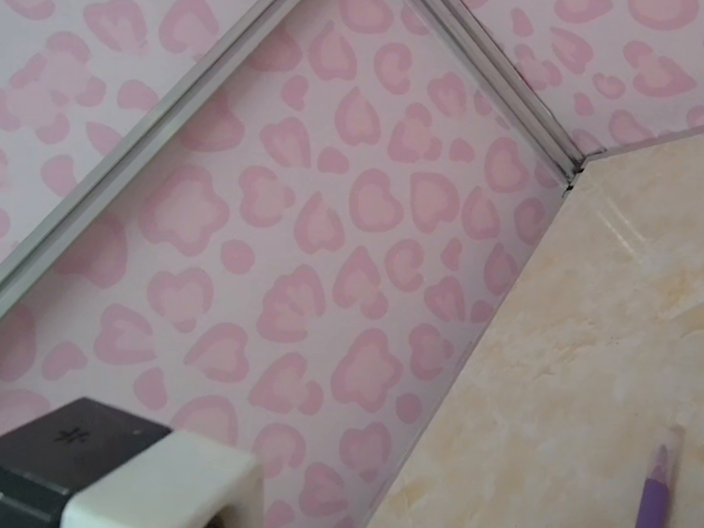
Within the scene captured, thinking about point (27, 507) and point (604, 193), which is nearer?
point (27, 507)

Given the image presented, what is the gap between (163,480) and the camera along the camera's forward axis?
0.387ft

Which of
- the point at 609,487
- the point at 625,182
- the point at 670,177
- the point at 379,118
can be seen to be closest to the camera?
the point at 609,487

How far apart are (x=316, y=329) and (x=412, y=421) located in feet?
0.53

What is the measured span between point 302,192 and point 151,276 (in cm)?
17.8

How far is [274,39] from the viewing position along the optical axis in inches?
27.83

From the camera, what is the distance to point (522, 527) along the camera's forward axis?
0.47 m

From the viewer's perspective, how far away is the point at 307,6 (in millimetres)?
719

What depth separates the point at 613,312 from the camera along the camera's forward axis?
1.765 ft

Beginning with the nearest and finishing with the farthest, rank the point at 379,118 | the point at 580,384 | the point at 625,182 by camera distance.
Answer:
the point at 580,384
the point at 625,182
the point at 379,118

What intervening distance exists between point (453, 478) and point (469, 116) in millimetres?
428

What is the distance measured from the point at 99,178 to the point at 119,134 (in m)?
0.06

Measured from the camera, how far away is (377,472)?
0.74m

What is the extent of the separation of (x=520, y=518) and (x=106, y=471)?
0.42 metres

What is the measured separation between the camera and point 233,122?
690 millimetres

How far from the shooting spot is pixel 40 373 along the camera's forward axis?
0.63 m

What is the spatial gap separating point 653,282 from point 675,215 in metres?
0.08

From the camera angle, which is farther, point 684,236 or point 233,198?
point 233,198

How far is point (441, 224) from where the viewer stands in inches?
30.59

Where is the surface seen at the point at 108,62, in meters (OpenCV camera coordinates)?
(-0.237, -0.189, 0.649)

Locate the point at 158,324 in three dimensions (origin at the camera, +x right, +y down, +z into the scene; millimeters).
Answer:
(-190, 57, 664)

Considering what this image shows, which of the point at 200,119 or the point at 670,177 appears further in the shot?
the point at 200,119

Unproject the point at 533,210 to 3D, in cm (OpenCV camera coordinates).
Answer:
(25.0, -6.7, 82.4)
